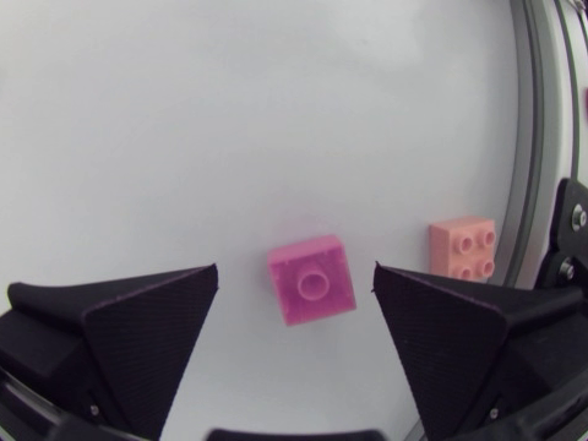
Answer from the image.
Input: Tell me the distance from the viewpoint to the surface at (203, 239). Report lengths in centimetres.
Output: 13.0 centimetres
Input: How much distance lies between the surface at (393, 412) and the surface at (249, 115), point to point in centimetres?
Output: 21.3 centimetres
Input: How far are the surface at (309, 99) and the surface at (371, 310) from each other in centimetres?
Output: 11.3 centimetres
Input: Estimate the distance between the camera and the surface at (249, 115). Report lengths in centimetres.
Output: 12.2 centimetres
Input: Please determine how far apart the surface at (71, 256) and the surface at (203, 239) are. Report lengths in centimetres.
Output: 9.3 centimetres
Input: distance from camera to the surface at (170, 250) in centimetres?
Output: 13.0 centimetres
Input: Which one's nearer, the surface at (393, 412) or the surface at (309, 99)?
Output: the surface at (309, 99)
